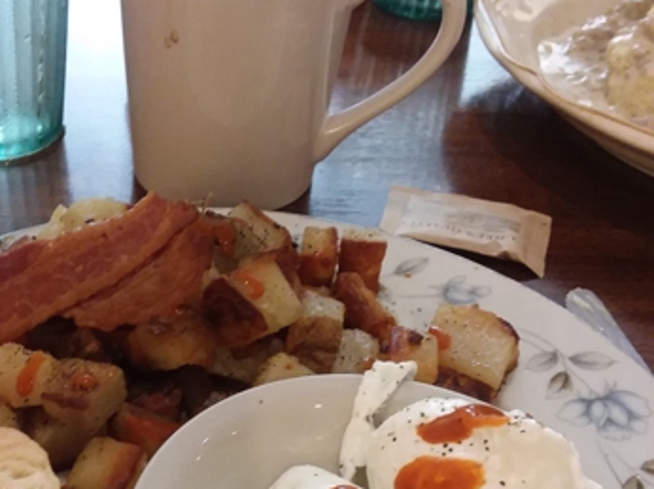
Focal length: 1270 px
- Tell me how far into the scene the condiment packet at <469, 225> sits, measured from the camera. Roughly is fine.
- Around 18 inches
